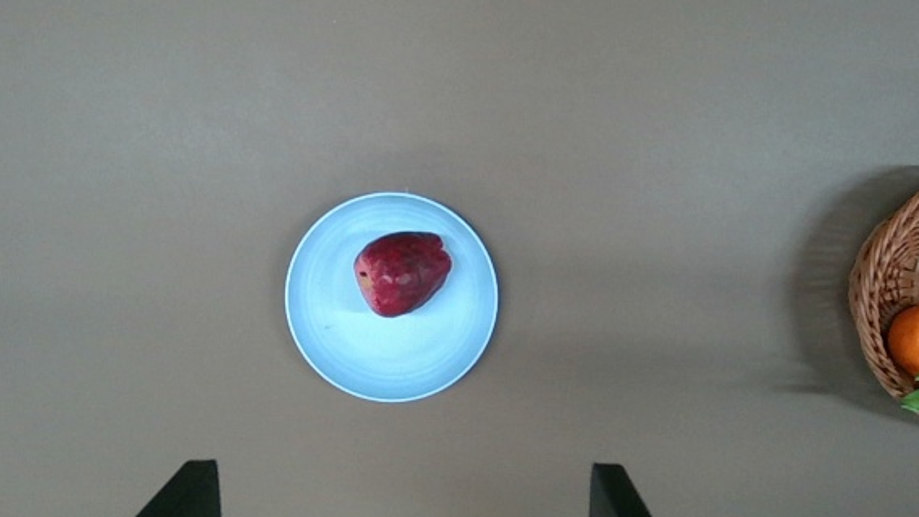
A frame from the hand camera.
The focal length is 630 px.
If you need the shorter item, which of the dark red apple or the blue plate at (383, 360) should you not choose?
the blue plate

If the dark red apple and the blue plate at (383, 360) were moved into a crowded drawer, which would need the larger clear patch, the dark red apple or the blue plate at (383, 360)?
the blue plate

